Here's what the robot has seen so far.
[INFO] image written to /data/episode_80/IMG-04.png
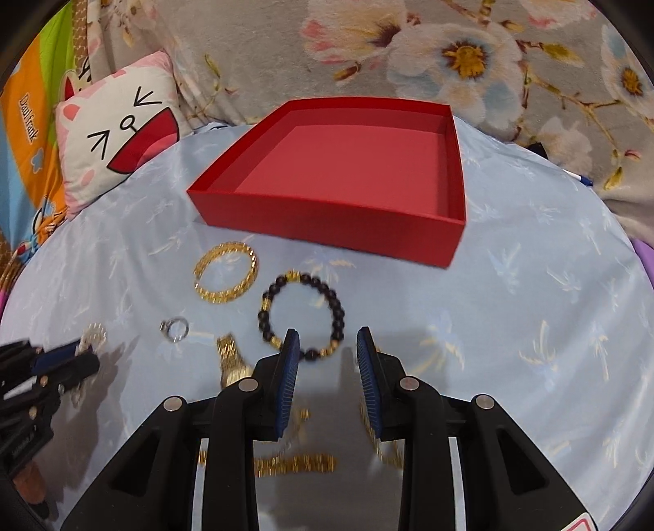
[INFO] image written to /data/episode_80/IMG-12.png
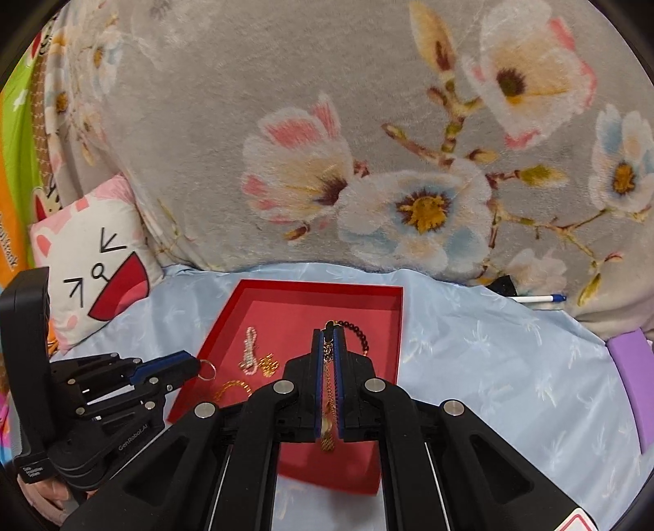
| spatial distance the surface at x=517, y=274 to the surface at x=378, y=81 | 13.4 inches |
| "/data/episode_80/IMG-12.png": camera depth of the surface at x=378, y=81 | 7.7 inches |
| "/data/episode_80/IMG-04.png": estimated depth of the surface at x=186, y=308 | 6.9 inches |
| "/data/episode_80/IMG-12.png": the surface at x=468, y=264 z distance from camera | 13.6 inches |
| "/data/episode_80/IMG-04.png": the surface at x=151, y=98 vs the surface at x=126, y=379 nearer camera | the surface at x=126, y=379 |
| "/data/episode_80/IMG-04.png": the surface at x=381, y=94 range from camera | 13.6 inches |
